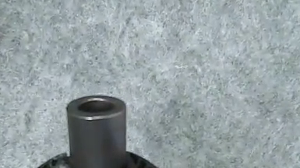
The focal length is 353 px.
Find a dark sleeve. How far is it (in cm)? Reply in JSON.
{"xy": [97, 155], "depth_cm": 11.1}
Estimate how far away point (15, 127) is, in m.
0.189
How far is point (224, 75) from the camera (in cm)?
21.4
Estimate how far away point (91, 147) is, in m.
0.109
